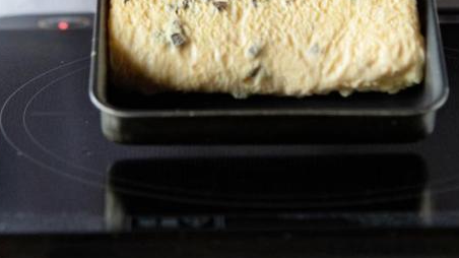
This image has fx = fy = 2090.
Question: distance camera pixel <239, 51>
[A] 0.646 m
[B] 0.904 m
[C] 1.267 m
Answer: [B] 0.904 m

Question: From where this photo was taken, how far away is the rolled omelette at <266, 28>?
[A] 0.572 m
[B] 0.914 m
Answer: [B] 0.914 m

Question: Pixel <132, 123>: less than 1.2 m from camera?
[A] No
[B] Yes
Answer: [B] Yes

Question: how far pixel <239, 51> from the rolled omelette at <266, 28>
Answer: 0.018 m

